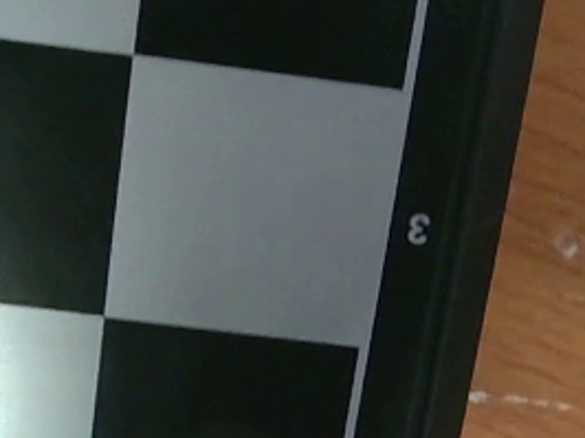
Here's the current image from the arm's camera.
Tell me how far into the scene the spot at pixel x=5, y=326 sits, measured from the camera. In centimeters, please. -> ~10.2 cm
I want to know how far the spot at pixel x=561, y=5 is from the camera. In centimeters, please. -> ~11.7 cm
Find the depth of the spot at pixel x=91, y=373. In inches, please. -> ~4.1 in
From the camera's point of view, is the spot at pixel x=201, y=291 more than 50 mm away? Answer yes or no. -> Yes
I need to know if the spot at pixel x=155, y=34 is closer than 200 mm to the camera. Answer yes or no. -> Yes
